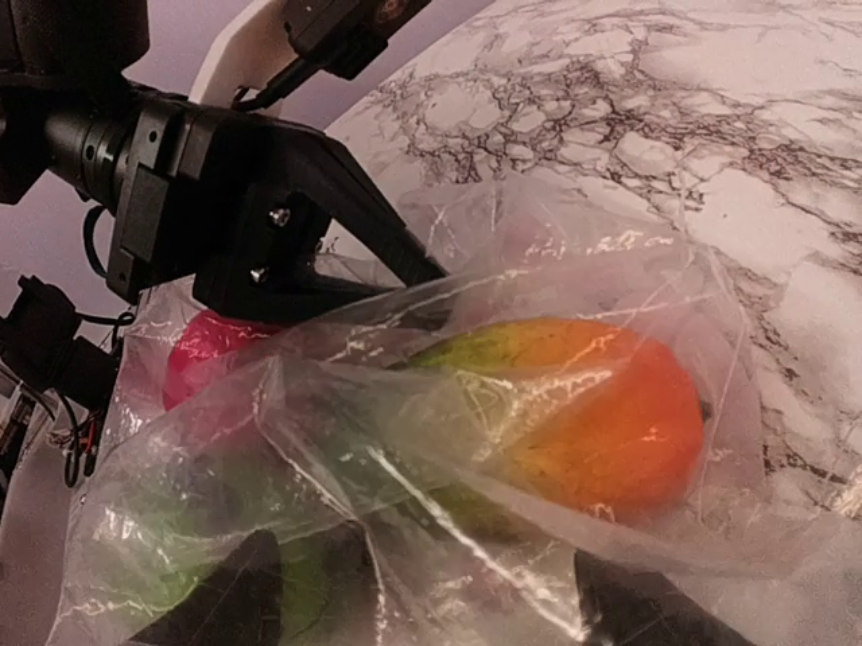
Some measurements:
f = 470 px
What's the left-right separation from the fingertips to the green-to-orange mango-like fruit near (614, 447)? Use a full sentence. The left/right displacement of the green-to-orange mango-like fruit near (614, 447) relative to the tool tip is 0.044 m to the right.
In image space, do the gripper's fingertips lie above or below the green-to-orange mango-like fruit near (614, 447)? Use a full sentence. The gripper's fingertips appear below the green-to-orange mango-like fruit near (614, 447) in the photo.
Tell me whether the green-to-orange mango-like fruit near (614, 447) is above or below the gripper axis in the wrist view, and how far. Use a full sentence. The TCP, moving up or down in the tool frame to center on the green-to-orange mango-like fruit near (614, 447), needs to go 0.017 m up.
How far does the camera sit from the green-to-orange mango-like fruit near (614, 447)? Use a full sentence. Relative to the camera, the green-to-orange mango-like fruit near (614, 447) sits at a depth of 0.099 m.
